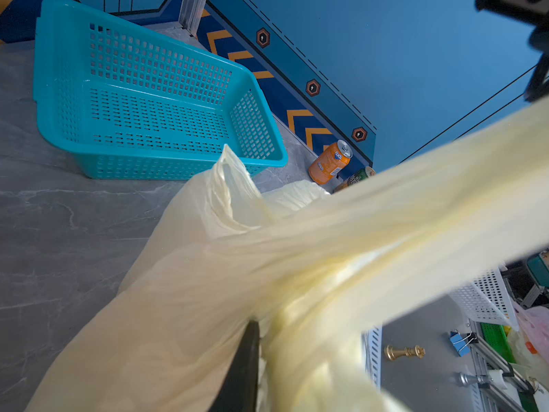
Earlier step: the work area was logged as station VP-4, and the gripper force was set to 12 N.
Operator: Distance from camera to the orange can located at column 330, row 162: does it exceed 0.88 m? Format: JSON
Robot: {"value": false}
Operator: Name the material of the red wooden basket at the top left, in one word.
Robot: Plastic; it's teal.
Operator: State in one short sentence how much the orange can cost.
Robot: The photo can't tell me what the can cost.
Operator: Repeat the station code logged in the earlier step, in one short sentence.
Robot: The station code logged was VP-4.
Operator: Please compute the straight-line distance between the spot at column 21, row 79 and the orange can located at column 330, row 162. [m] Format: JSON
Robot: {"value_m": 0.600}
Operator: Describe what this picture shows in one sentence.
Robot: A crumpled, pale translucent plastic bag fills the foreground over a grey marbled surface, with an empty teal basket, an orange can and various small items around it.
